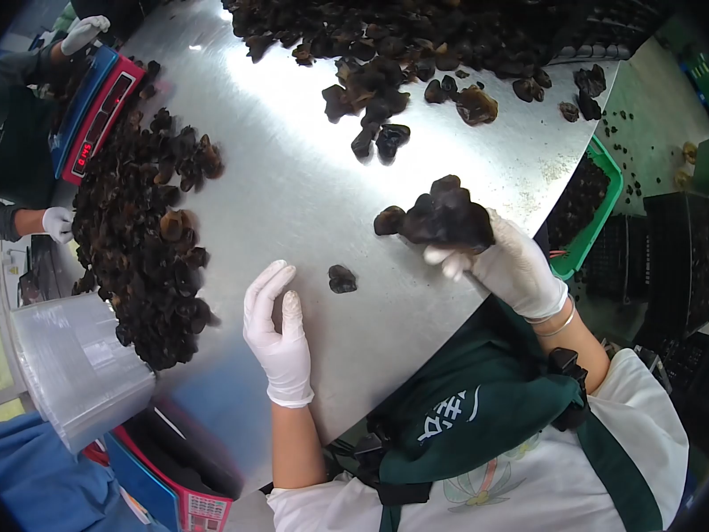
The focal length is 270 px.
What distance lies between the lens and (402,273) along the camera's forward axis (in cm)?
29.2

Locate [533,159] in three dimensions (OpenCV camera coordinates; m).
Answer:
(0.216, -0.128, 0.257)

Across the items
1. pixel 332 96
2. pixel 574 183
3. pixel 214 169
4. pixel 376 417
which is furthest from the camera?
pixel 574 183

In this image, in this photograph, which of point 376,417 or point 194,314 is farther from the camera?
point 376,417

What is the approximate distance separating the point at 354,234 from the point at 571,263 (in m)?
0.913

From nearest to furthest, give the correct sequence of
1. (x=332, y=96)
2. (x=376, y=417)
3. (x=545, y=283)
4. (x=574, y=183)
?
(x=545, y=283), (x=332, y=96), (x=376, y=417), (x=574, y=183)

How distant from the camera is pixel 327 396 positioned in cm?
31.6

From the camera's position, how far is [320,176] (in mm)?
298

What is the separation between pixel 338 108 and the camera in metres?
0.280

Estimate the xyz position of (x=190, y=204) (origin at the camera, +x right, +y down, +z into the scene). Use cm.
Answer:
(-24.0, -9.2, 33.9)

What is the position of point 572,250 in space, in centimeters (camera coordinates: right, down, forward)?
(85.0, -6.6, 80.7)

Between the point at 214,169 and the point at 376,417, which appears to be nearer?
the point at 214,169

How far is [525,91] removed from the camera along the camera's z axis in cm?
23.9

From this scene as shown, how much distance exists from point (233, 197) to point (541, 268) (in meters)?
0.352

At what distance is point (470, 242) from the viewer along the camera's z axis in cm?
20.6

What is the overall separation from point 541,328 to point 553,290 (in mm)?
53

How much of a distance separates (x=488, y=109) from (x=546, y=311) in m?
0.223

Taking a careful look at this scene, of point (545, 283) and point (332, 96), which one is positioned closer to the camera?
point (545, 283)

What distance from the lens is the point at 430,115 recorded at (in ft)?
0.902

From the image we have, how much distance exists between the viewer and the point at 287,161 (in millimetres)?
303

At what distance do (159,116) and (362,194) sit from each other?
1.226 feet

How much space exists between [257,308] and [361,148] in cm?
20.1

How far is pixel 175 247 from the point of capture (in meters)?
0.321
